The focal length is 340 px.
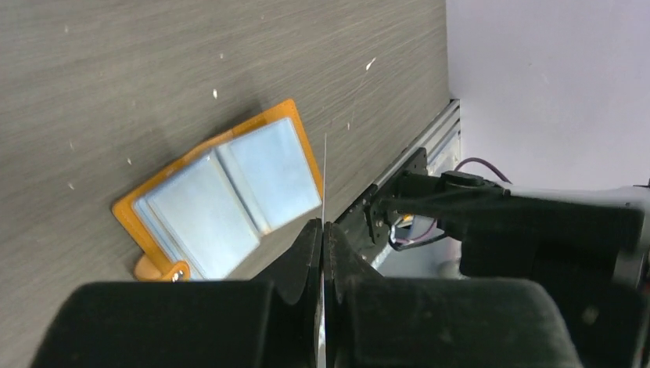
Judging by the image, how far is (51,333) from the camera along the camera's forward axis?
0.031 m

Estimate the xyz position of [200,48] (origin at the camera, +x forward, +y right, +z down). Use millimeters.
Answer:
(245, -90, -98)

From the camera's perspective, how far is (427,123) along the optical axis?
23.94 inches

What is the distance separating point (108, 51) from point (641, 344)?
31.1 cm

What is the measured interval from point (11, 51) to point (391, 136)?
16.49 inches

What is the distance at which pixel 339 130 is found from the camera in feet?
1.296

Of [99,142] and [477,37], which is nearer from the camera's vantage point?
[99,142]

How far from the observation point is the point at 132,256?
227 mm

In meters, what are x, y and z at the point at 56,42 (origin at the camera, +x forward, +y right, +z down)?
(0.180, -0.143, -0.075)

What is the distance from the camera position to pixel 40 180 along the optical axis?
18.2cm

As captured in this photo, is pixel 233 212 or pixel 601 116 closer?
pixel 233 212

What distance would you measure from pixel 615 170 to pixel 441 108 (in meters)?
0.336

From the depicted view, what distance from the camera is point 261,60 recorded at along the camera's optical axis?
0.291 meters

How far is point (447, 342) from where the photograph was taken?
0.099ft

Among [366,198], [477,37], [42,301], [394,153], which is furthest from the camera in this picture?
[477,37]

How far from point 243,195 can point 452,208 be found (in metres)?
0.166

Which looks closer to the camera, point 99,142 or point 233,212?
point 99,142

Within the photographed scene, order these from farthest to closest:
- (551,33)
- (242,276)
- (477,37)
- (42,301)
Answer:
(477,37)
(551,33)
(242,276)
(42,301)

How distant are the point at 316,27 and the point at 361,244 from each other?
0.922 ft

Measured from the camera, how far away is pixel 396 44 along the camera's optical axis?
476 mm

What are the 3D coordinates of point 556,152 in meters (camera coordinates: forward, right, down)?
(0.659, 0.458, -0.063)

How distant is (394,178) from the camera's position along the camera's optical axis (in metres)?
0.513

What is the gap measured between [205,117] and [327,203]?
184 mm
